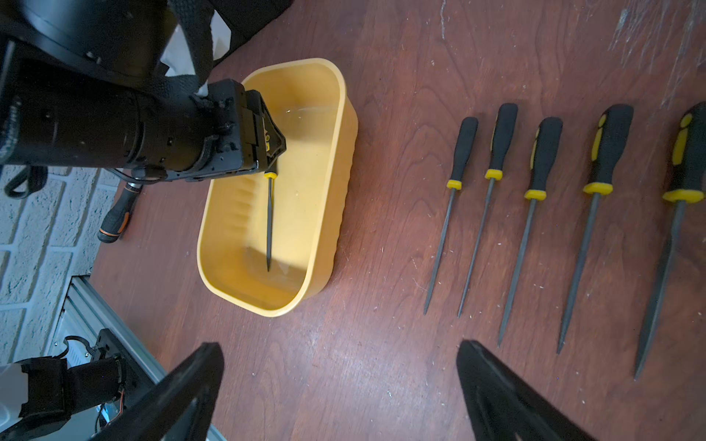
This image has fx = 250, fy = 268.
I'd like the distance from the camera to pixel (618,247). Report lengths in centimetres. A rough figure will do. -> 18
Need depth of pixel (358,41) from the camera. Report lengths in centimetres. A rough figure will do. -> 30
Estimate how far pixel (358,41) lies from pixel (278,340) in the physical scene. Report lengths in centimetres. A rough figure will do. -> 35
